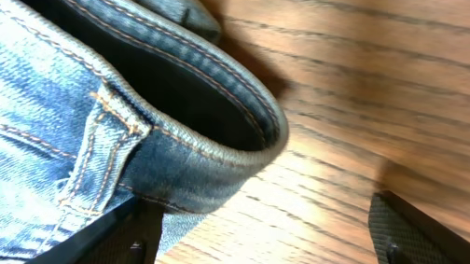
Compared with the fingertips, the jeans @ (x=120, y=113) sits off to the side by 34 mm left.
